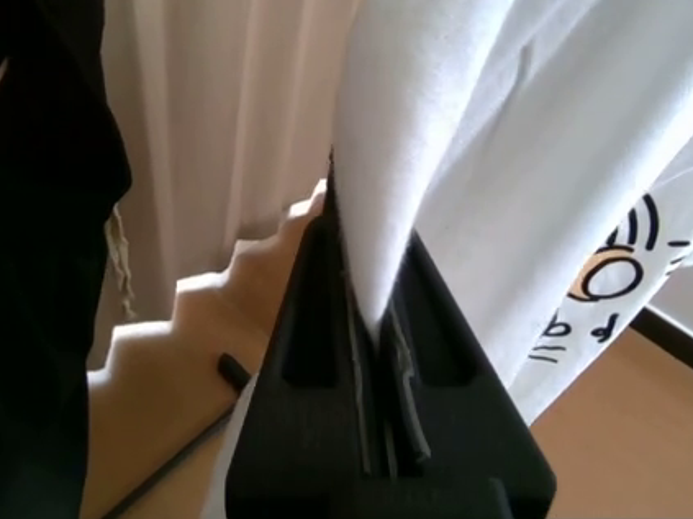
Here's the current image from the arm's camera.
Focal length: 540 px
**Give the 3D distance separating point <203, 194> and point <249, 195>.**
5.4 inches

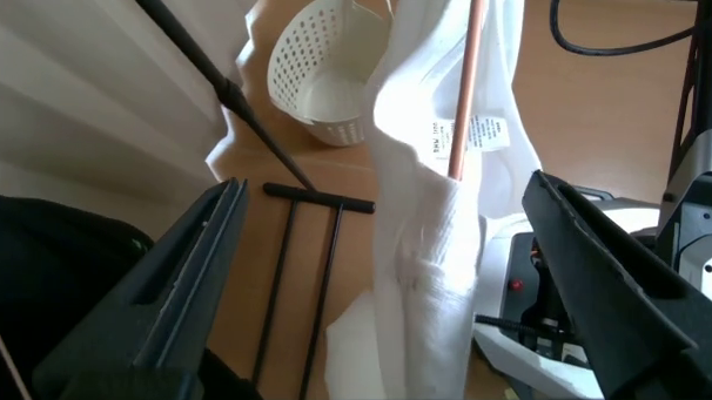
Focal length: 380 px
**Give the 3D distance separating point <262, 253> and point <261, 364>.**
14.3 inches

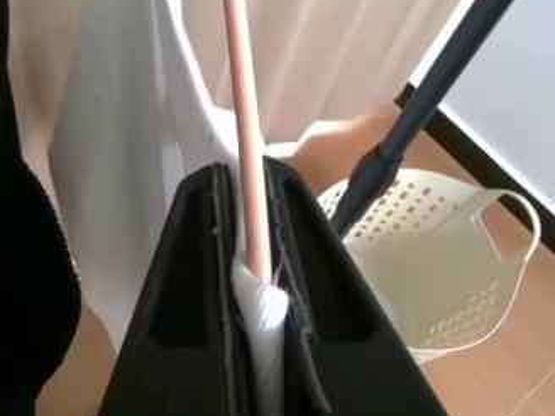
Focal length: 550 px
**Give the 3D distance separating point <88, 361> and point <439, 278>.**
29.2 inches

